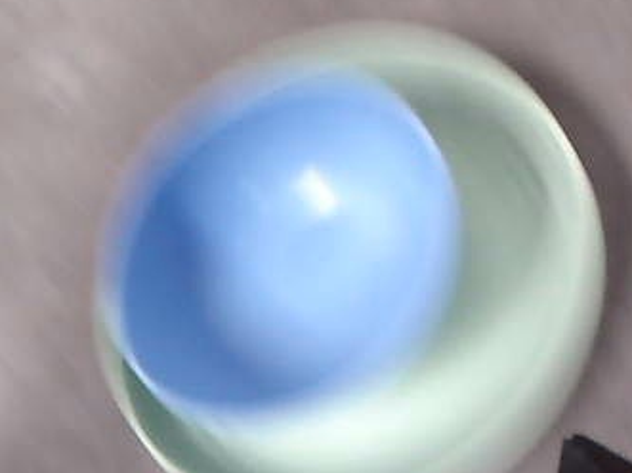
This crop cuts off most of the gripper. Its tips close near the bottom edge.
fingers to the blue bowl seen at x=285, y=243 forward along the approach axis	23.0 centimeters
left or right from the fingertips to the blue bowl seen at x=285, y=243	right
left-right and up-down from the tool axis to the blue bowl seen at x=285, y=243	1.7 centimeters to the right / 5.1 centimeters down
